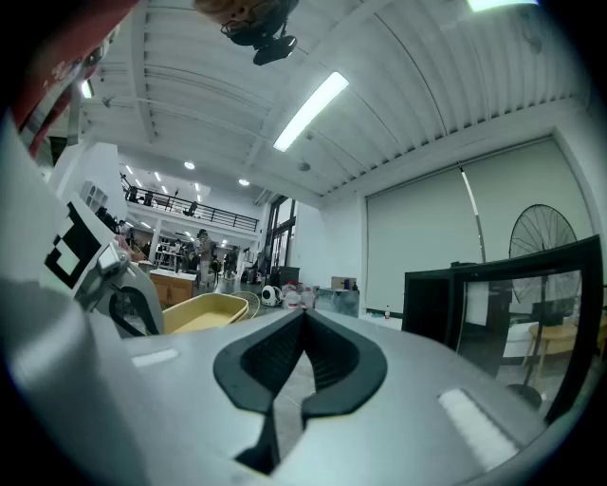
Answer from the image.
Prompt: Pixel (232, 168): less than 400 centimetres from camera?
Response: Yes

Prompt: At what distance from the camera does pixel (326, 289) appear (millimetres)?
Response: 2167 millimetres

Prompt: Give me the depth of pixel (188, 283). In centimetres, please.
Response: 157.0 centimetres

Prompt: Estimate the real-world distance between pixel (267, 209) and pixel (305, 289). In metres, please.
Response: 4.940 metres

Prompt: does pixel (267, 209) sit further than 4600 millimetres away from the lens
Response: Yes

